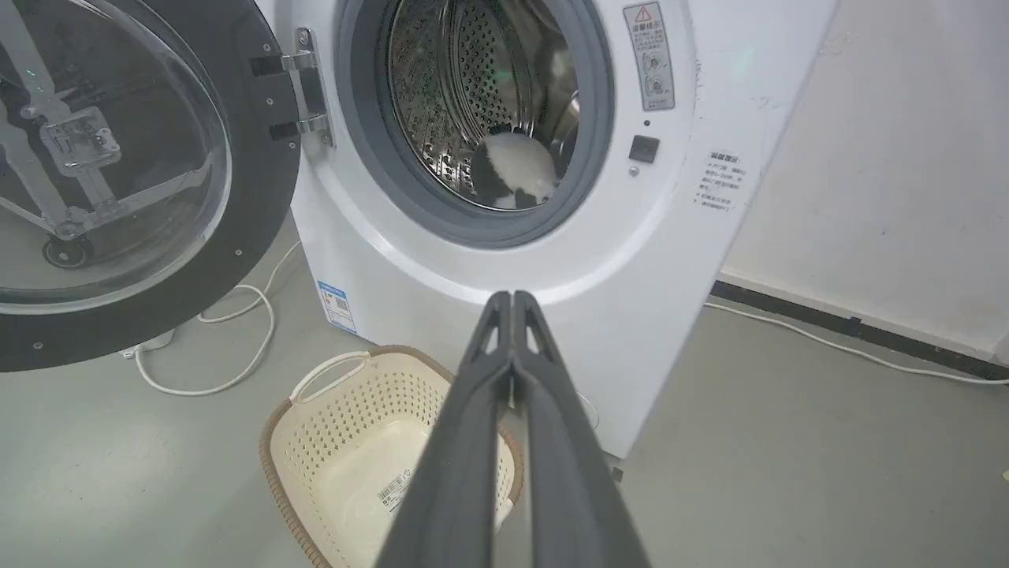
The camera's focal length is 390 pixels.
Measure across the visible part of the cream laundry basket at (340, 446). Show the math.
True size ≈ 25.7 cm
Opposite edges: (300, 543), (382, 347)
Apparent size = √((382 - 300)² + (543 - 347)²) = 212 px
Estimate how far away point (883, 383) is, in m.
0.744
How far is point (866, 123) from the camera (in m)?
0.648
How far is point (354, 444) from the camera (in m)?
0.605
